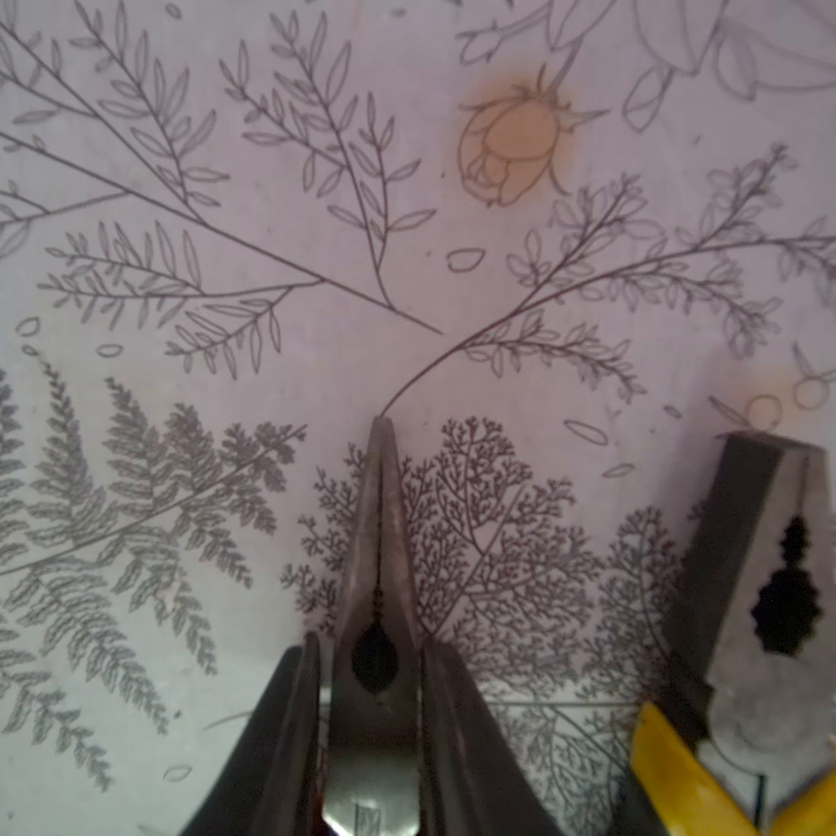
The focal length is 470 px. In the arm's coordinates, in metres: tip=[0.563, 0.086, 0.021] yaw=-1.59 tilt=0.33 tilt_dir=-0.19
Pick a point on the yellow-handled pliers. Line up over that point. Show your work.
Yellow-handled pliers: pixel (739, 764)
Where the gripper would land: (367, 678)
Offset right in the picture ≈ 0.064 m
Offset up in the picture ≈ -0.006 m
Picture right, in the arm's axes = (cos(yaw), sin(yaw)) = (cos(-1.59), sin(-1.59)) = (-0.019, -1.000)
Picture up, in the arm's axes = (-sin(yaw), cos(yaw)) = (1.000, -0.019)
Move = offset right * picture right + offset up * picture up = 0.064 * (-0.019, -1.000) + (-0.006) * (1.000, -0.019) = (-0.007, -0.064) m
Goal = tip + move = (0.563, 0.086) + (-0.007, -0.064) = (0.556, 0.022) m
Length of the move = sqrt((-0.007)^2 + (-0.064)^2) = 0.064 m
Lined up before moving (within 0.02 m)? 0.064 >= 0.02, so no
